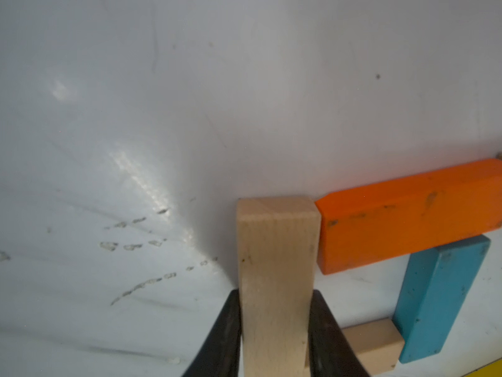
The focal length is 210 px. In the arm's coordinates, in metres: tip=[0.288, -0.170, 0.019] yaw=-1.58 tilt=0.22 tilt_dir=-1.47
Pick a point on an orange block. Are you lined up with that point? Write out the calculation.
Orange block: pixel (416, 212)
Going straight down, the gripper lands at: (275, 303)
Gap right in the picture ~ 0.055 m
Gap up in the picture ~ 0.042 m
Picture right, in the arm's axes = (cos(yaw), sin(yaw)) = (cos(-1.58), sin(-1.58)) = (-0.009, -1.000)
Picture up, in the arm's axes = (-sin(yaw), cos(yaw)) = (1.000, -0.009)
Move = gap right * picture right + gap up * picture up = 0.055 * (-0.009, -1.000) + 0.042 * (1.000, -0.009) = (0.042, -0.055) m
Target = tip + move = (0.288, -0.170) + (0.042, -0.055) = (0.330, -0.225) m
Length of the move = sqrt(0.042**2 + (-0.055)**2) = 0.069 m
Lined up (within 0.02 m)? 0.069 >= 0.02, so no
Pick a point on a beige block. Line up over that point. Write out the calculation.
Beige block: pixel (275, 260)
Going straight down, the gripper lands at: (275, 303)
Gap right in the picture ~ -0.001 m
Gap up in the picture ~ 0.031 m
Picture right, in the arm's axes = (cos(yaw), sin(yaw)) = (cos(-1.58), sin(-1.58)) = (-0.009, -1.000)
Picture up, in the arm's axes = (-sin(yaw), cos(yaw)) = (1.000, -0.009)
Move = gap right * picture right + gap up * picture up = -0.001 * (-0.009, -1.000) + 0.031 * (1.000, -0.009) = (0.031, 0.001) m
Target = tip + move = (0.288, -0.170) + (0.031, 0.001) = (0.319, -0.169) m
Length of the move = sqrt(0.031**2 + 0.001**2) = 0.031 m
Lined up already (within 0.02 m)? 0.031 >= 0.02, so no
